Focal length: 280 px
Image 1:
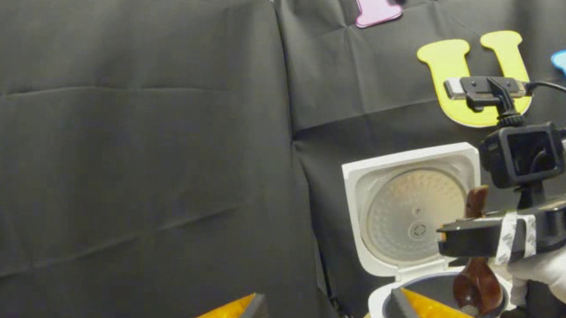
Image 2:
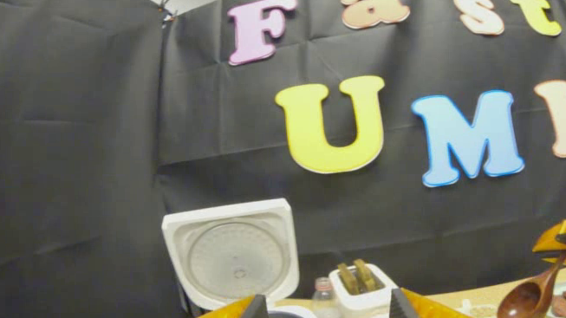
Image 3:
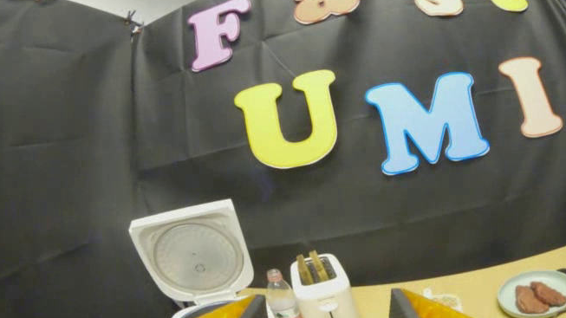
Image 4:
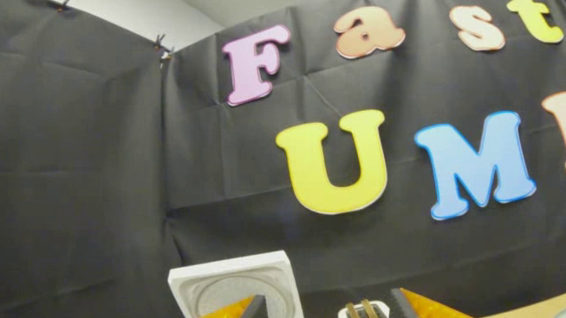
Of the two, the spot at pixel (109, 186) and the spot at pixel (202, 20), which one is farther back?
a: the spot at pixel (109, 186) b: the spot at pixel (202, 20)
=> b
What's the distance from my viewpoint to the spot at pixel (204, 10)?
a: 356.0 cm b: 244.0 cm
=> b
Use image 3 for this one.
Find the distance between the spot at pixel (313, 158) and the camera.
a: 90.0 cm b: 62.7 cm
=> a
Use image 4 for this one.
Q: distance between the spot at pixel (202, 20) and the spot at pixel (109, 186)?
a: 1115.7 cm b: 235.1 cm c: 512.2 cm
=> b
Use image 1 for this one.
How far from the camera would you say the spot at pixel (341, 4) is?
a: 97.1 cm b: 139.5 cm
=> a
